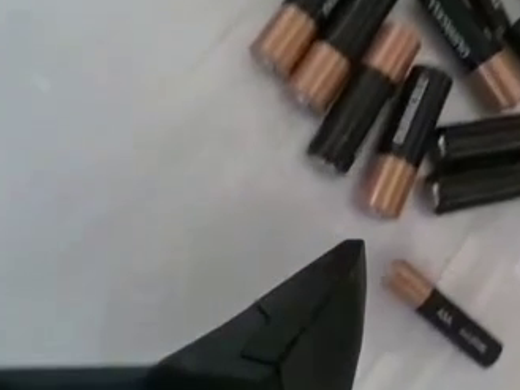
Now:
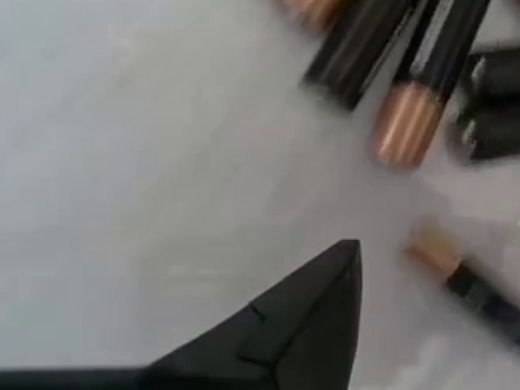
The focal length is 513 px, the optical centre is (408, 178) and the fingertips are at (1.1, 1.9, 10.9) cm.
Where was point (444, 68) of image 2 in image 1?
[417, 140]
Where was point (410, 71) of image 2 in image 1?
[392, 143]
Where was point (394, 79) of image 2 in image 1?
[378, 148]
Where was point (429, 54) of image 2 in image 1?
[407, 129]
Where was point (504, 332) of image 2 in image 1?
[462, 348]
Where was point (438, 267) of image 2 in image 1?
[413, 296]
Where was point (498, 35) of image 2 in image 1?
[454, 113]
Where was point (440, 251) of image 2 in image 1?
[414, 283]
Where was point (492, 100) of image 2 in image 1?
[452, 164]
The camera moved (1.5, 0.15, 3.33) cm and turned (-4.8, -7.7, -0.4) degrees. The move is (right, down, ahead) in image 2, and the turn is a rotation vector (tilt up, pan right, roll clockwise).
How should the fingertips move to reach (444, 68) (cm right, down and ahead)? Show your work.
Same point in image 1: (417, 140)
Lens distortion: small
With the camera's turn undone = (417, 140) rotated by (4.8, 7.7, 0.4) degrees = (487, 96)
Parallax in x = 487 - 444 = 43 px
Pixels from centre = 487 - 408 = 79 px
Depth = (focal length * move right - pixels from centre * move ahead) / parallax = (513 * 1.5 - 79 * 3.33) / 43 = (769.5 - 263.07) / 43 = 506.43 / 43 = 11.8 cm
Right of the camera = (x - centre x) * depth / focal length = (444 - 408) * 11.8 / 513 = 0.8 cm
Down from the camera = (y - centre y) * depth / focal length = (68 - 178) * 11.8 / 513 = -2.5 cm
Offset = (right, down, depth) - fingertips = (0.8, -2.5, 11.8) - (1.1, 1.9, 10.9) = (-0.3, -4.4, 0.9) cm
Between the fingers? no
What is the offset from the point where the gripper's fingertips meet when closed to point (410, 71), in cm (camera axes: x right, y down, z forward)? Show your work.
Same point in image 1: (392, 143)
Lens distortion: small
With the camera's turn undone = (392, 143) rotated by (4.8, 7.7, 0.4) degrees = (462, 99)
Parallax in x = 462 - 410 = 52 px
Pixels from centre = 462 - 408 = 54 px
Depth = (focal length * move right - pixels from centre * move ahead) / parallax = (513 * 1.5 - 54 * 3.33) / 52 = (769.5 - 179.82) / 52 = 589.68 / 52 = 11.3 cm
Right of the camera = (x - centre x) * depth / focal length = (410 - 408) * 11.3 / 513 = 0.0 cm
Down from the camera = (y - centre y) * depth / focal length = (71 - 178) * 11.3 / 513 = -2.4 cm
Offset = (right, down, depth) - fingertips = (0.0, -2.4, 11.3) - (1.1, 1.9, 10.9) = (-1.1, -4.3, 0.4) cm
Between the fingers? no
